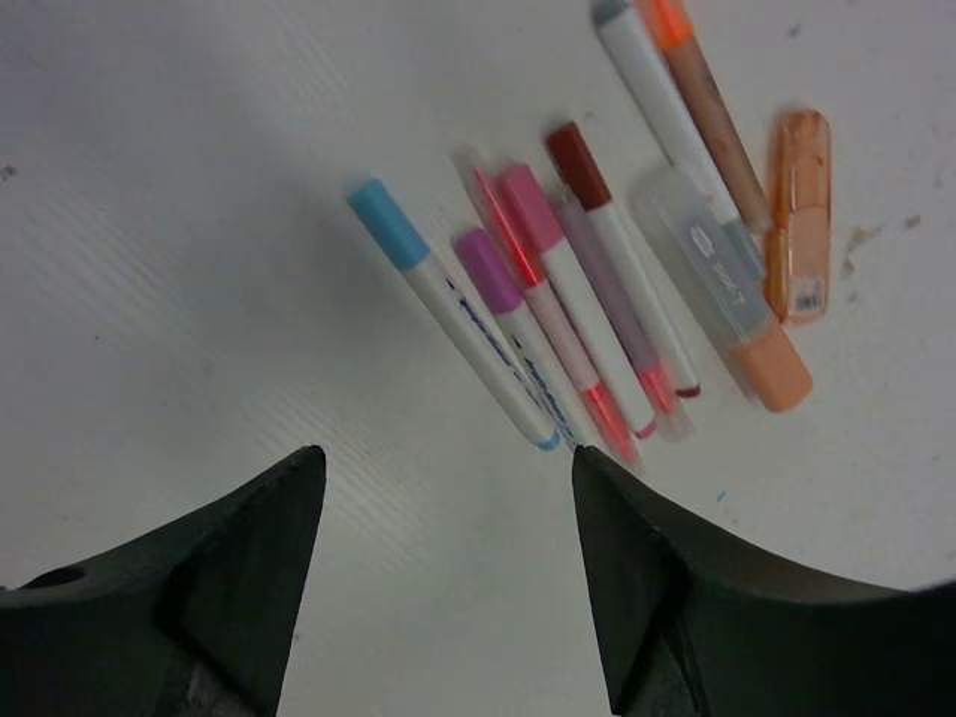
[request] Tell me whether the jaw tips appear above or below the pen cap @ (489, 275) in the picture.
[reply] below
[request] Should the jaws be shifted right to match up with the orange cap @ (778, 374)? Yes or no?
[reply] yes
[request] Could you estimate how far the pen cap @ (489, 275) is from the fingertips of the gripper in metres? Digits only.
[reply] 0.082
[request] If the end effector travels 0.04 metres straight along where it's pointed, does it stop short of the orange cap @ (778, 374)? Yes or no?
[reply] yes
